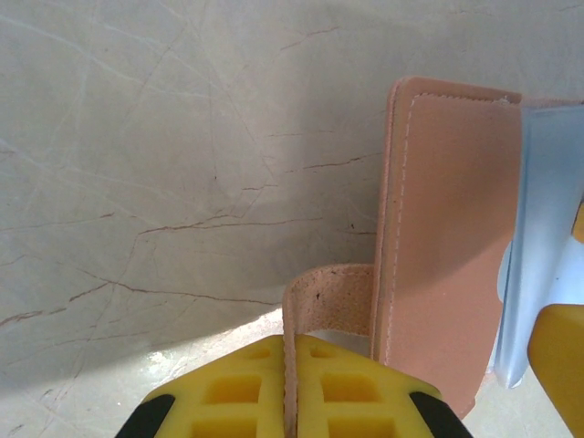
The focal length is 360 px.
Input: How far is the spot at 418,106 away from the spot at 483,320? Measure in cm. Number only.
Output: 6.5
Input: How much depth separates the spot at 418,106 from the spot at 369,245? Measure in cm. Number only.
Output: 4.3
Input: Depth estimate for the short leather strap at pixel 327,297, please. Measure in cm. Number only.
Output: 9.3
